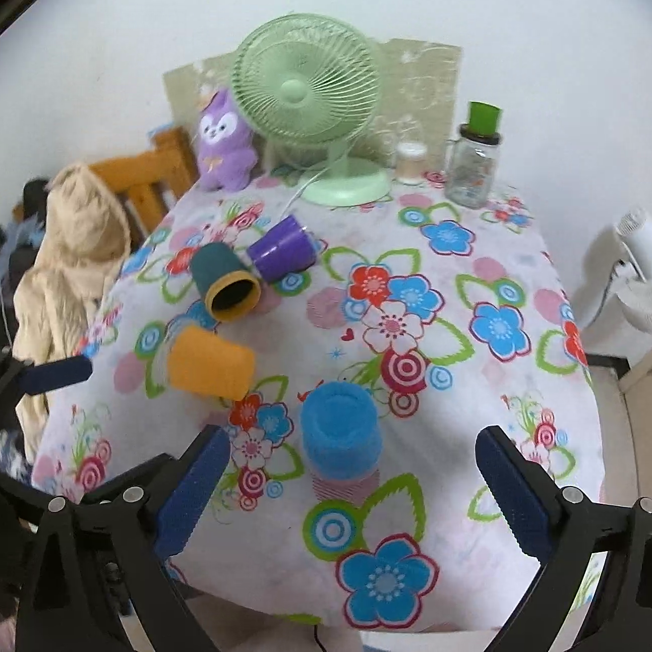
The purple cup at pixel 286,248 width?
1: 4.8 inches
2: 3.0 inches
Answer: 2
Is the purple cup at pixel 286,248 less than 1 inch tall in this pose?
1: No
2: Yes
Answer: 1
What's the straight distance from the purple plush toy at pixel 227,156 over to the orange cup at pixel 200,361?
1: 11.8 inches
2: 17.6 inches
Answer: 2
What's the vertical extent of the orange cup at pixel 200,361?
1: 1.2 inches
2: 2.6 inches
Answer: 2
